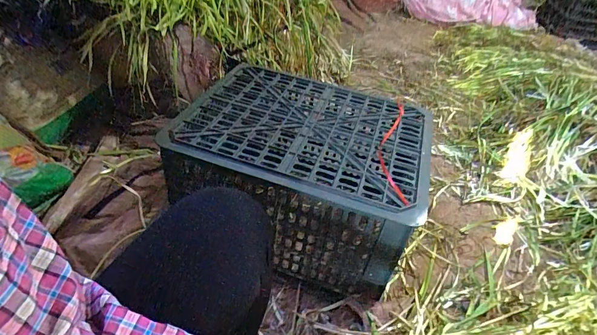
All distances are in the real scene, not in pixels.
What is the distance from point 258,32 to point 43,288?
2.690 ft

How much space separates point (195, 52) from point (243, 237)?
0.51 metres

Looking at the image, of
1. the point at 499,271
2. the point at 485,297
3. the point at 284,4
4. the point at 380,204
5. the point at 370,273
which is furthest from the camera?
the point at 284,4

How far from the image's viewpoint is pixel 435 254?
0.86 metres

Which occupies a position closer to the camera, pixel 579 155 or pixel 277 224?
pixel 277 224

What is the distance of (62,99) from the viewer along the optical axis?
92.2cm

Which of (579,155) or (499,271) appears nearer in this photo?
(499,271)

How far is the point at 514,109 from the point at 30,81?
1587 mm

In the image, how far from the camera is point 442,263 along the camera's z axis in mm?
834

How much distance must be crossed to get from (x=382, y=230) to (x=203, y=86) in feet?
2.08

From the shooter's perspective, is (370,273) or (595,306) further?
(595,306)

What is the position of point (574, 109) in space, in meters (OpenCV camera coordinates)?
(0.859, -0.182, 1.060)

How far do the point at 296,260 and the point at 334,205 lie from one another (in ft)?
0.69

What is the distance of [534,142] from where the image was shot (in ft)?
3.60

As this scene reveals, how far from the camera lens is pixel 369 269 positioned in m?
0.65

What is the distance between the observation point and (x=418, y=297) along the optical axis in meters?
0.76

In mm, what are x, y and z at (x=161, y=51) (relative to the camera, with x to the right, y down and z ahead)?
(-361, -308, 899)

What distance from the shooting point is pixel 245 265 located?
0.75 meters

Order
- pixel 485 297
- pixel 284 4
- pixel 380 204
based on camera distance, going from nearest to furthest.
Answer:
pixel 380 204
pixel 485 297
pixel 284 4

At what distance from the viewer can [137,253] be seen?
780 mm

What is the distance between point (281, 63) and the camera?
100.4 centimetres

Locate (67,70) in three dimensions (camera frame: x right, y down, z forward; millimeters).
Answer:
(-607, -255, 894)

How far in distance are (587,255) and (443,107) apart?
28.04 inches
